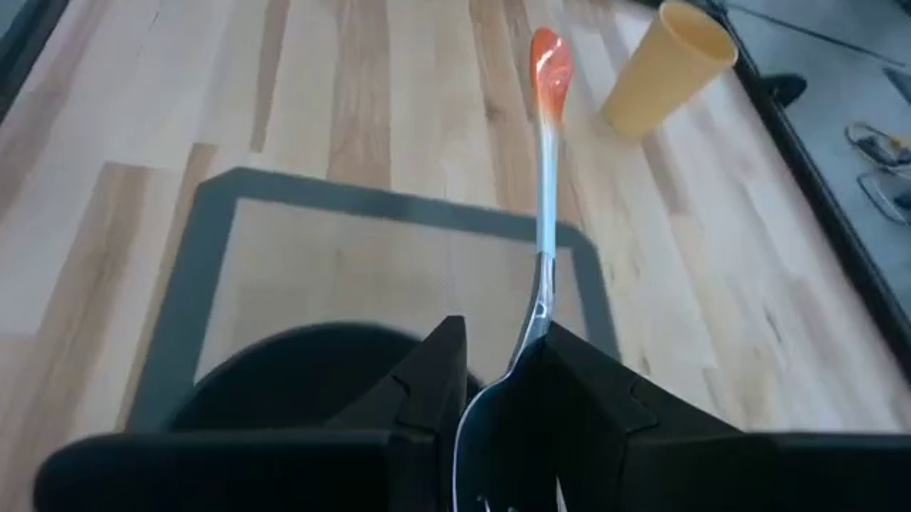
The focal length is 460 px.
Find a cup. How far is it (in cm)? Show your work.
Position in the image: (685, 51)
Edge pixels: (633, 54), (695, 92)
Span in pixels = √((695 − 633)² + (92 − 54)²) = 73 px
Real span ≈ 6.6 cm
Depth = focal length × real span / span in pixels = 460 × 6.6 / 73 = 41.6 cm
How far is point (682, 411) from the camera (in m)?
0.06
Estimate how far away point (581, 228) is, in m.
0.39
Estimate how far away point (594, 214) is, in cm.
39.9
